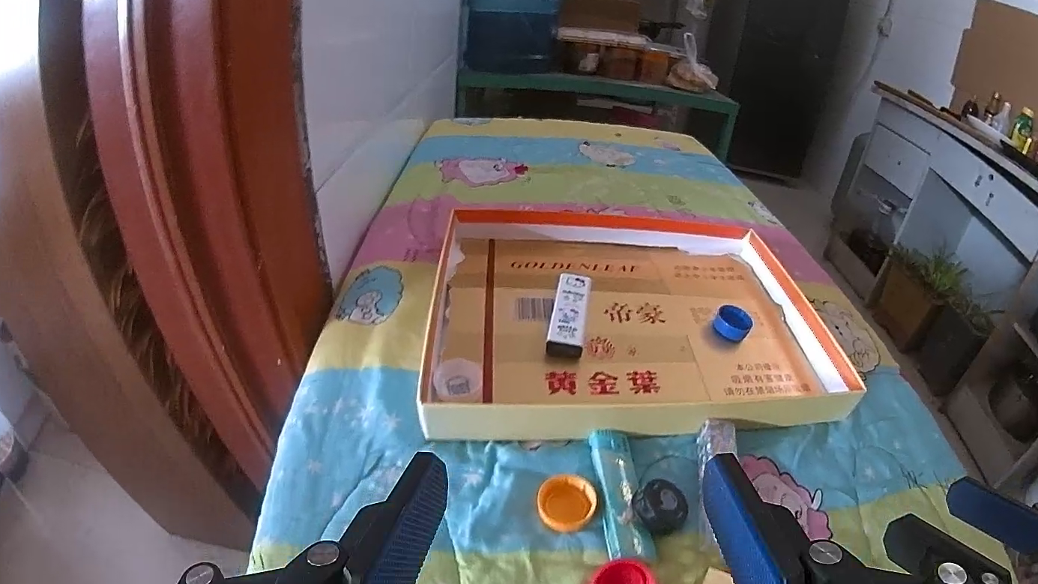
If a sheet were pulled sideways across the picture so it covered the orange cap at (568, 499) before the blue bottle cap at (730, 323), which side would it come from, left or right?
left
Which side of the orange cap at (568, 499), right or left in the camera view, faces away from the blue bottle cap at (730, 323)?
left
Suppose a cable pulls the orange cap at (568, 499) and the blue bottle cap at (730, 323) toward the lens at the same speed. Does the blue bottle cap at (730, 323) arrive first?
no
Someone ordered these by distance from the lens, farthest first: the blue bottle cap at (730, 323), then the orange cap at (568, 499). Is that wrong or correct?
correct
